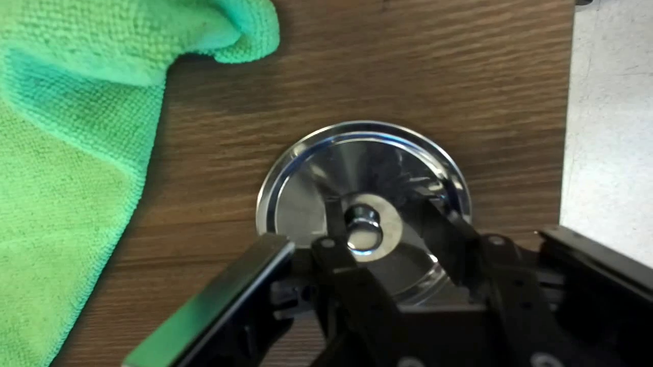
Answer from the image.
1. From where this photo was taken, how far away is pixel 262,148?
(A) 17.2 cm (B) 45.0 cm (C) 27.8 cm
(A)
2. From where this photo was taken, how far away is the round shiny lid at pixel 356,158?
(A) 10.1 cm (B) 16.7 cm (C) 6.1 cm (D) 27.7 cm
(B)
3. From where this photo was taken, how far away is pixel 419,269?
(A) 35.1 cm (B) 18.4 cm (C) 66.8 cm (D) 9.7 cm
(B)
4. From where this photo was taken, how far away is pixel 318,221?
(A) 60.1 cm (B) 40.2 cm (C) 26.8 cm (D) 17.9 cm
(D)
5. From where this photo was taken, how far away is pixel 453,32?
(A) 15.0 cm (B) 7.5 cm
(A)
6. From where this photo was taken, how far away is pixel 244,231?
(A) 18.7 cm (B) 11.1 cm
(A)
